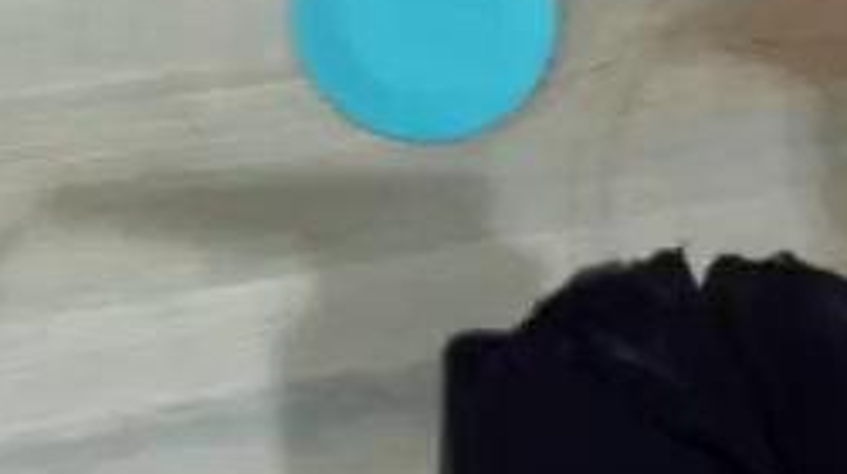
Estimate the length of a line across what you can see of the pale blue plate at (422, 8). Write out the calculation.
Real size ≈ 11.5 cm
Edges: (293, 8), (557, 8)
Size in pixels = 557 - 293 = 264 px
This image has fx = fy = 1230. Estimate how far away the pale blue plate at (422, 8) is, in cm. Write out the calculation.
Distance from the camera = focal length * real size / size in pixels = 1230 * 11.5 / 264 = 53.6 cm
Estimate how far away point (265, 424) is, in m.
0.523
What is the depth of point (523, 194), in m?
0.543
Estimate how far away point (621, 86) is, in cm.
55.1
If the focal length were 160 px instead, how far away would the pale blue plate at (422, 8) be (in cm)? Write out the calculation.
Distance from the camera = focal length * real size / size in pixels = 160 * 11.5 / 264 = 7.0 cm
